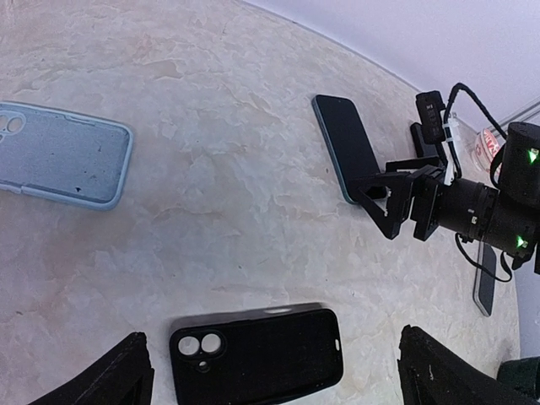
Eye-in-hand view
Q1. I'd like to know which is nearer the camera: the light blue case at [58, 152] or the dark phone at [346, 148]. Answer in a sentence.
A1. Between the light blue case at [58, 152] and the dark phone at [346, 148], the one more in the foreground is the light blue case.

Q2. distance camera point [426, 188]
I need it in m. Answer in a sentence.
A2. In camera coordinates, point [426, 188] has a depth of 0.255 m.

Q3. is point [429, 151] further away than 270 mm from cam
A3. Yes.

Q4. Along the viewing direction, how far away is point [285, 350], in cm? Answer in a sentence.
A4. From the viewpoint of this photo, point [285, 350] is 23.4 cm away.

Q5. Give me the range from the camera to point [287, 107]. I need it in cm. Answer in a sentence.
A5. The depth of point [287, 107] is 34.0 cm.

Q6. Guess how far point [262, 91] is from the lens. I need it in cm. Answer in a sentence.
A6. The camera is separated from point [262, 91] by 33.2 cm.

